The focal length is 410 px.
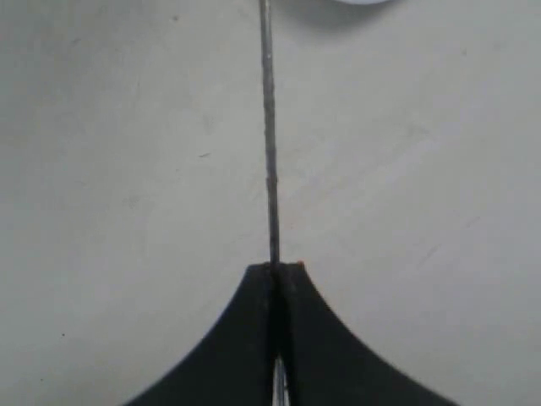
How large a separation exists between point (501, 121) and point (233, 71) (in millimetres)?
119

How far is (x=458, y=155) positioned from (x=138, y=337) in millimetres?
200

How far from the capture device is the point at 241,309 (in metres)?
0.090

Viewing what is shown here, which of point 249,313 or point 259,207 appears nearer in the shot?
point 249,313

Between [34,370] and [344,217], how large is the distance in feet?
0.737

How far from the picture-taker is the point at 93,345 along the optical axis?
25.5 centimetres

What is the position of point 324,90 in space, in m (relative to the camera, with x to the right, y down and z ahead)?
(0.025, -0.043, 0.189)

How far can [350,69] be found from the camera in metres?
0.184

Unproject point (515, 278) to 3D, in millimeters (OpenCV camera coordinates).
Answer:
(113, 43, 192)

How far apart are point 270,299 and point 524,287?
0.153 meters

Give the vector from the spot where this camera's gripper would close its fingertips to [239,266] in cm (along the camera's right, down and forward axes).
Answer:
(-1.7, 1.2, 10.1)

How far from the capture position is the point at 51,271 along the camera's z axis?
0.246 m

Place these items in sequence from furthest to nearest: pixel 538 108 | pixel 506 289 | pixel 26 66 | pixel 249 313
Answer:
1. pixel 26 66
2. pixel 506 289
3. pixel 538 108
4. pixel 249 313

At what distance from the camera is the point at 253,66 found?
19.2 centimetres

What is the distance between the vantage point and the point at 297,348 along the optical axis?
75mm

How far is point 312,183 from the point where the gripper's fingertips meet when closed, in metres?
0.089

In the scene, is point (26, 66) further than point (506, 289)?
Yes

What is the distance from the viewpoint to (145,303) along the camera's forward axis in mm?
239

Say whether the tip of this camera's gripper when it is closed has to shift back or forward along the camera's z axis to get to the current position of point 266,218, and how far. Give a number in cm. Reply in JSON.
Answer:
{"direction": "forward", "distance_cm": 9.1}

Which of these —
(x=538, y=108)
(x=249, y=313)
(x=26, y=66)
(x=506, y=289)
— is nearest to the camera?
(x=249, y=313)

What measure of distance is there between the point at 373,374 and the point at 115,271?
201mm

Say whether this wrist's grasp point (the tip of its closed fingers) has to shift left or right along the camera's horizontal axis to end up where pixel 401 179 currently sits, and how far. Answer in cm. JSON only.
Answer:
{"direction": "right", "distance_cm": 6.0}

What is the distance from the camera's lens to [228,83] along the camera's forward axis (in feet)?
0.645

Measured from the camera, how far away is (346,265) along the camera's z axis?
0.208 meters

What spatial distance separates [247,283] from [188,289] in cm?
13.8

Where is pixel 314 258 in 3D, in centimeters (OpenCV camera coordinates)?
(2.3, 3.8, 21.0)

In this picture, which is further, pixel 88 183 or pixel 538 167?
pixel 88 183
